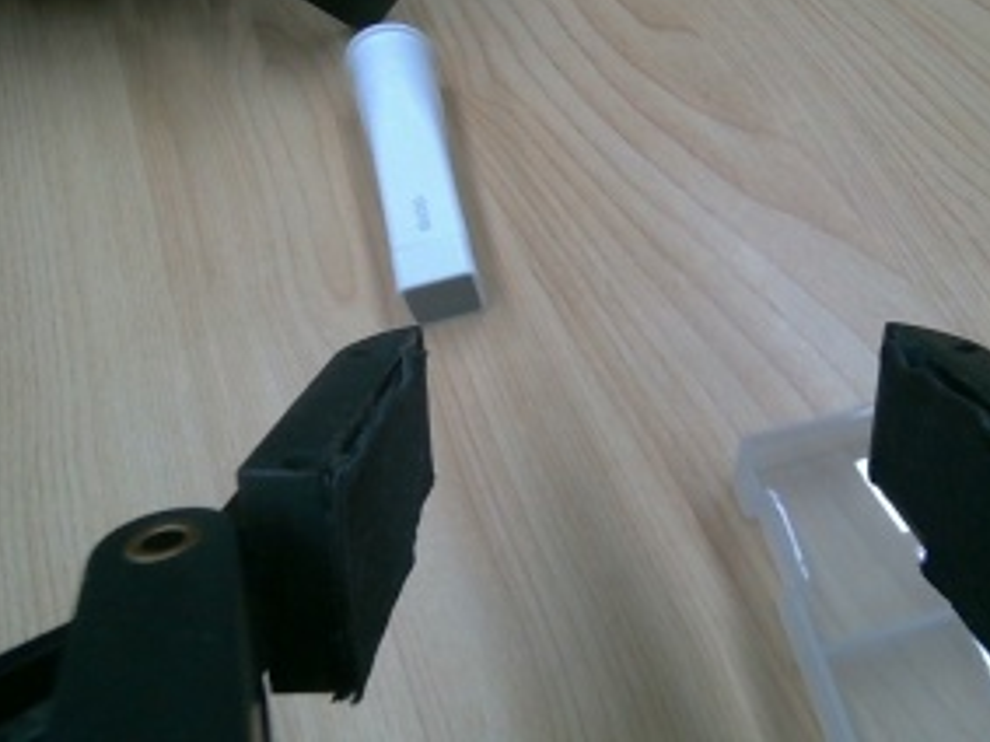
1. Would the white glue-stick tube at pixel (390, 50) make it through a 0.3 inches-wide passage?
Nope.
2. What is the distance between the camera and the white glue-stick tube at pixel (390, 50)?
It's about 8.4 inches away.
